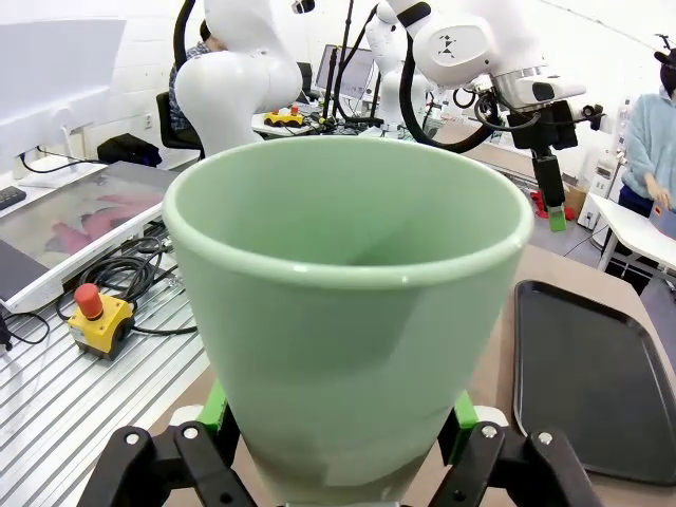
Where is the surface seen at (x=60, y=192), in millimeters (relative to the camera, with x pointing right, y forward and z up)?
(-713, 788, 179)

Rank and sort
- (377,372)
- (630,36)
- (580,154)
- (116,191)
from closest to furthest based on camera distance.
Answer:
(377,372) → (116,191) → (630,36) → (580,154)

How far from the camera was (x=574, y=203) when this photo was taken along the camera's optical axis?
12.296 feet

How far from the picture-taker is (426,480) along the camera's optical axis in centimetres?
27.2

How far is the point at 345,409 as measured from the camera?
0.068 metres

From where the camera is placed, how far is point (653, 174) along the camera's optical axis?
1223 millimetres

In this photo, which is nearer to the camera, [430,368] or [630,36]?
[430,368]

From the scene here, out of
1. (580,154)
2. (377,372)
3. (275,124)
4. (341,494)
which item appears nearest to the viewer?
(377,372)

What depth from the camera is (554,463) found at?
0.075 m

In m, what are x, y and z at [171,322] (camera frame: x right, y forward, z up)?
(-0.270, 0.574, -0.097)

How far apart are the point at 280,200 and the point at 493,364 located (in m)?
0.369

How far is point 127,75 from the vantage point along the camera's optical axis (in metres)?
2.205

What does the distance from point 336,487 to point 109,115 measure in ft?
9.345

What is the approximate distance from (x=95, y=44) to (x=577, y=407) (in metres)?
1.365

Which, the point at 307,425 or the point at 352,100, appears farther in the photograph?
the point at 352,100

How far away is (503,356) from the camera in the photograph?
1.362ft

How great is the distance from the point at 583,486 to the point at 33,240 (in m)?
0.861

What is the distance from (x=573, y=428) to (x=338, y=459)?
0.365m

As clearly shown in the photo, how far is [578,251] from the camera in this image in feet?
9.811

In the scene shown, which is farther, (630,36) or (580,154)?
(580,154)

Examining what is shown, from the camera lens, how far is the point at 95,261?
0.621 metres

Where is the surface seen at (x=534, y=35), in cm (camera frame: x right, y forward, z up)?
(25.1, 38.5, 29.1)

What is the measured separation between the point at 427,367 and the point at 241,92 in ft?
1.811
